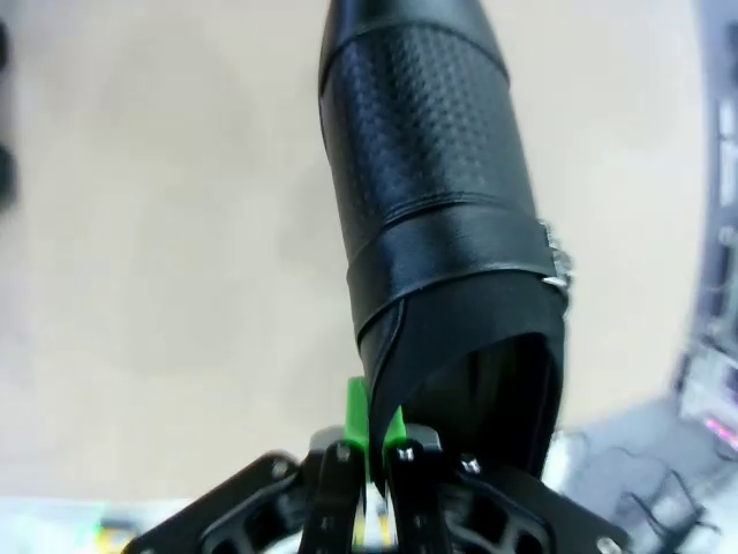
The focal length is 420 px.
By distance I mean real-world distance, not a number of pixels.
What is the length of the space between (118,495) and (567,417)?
521 millimetres

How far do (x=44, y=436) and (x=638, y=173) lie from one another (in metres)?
0.67

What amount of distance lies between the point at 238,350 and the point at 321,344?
0.07m

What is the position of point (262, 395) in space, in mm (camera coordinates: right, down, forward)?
(-93, 96, 350)

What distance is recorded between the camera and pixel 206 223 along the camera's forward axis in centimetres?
29.3

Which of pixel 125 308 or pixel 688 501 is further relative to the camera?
pixel 688 501

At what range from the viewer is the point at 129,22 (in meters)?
0.23

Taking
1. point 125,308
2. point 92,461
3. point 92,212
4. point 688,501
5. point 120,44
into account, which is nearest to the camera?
point 120,44

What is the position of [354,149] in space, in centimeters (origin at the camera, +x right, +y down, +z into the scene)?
(-0.4, -3.9, 11.6)

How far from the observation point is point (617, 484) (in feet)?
6.36

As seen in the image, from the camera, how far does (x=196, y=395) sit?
33.9 cm

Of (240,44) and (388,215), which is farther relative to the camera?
(240,44)

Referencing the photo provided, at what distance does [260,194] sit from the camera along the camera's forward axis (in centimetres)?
29.3

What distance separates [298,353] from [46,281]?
0.23m

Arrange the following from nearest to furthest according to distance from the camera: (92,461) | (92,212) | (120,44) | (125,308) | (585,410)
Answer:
(120,44) → (92,212) → (125,308) → (92,461) → (585,410)

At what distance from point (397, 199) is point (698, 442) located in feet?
10.21

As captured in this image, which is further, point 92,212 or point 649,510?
point 649,510

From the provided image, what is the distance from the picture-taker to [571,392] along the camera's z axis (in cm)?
41.8

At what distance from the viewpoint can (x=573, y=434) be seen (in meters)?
0.64

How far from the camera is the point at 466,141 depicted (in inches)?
4.22

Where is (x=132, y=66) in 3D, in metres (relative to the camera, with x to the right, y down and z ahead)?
(-0.174, -0.161, 0.242)

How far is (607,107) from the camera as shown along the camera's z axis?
313 millimetres

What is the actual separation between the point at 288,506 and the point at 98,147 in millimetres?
293
